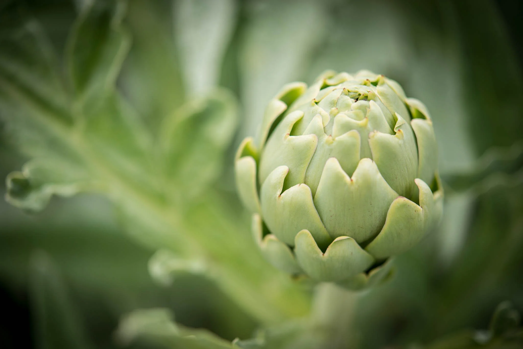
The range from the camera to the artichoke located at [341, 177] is 0.327 m.
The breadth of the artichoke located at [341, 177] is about 0.090 m.
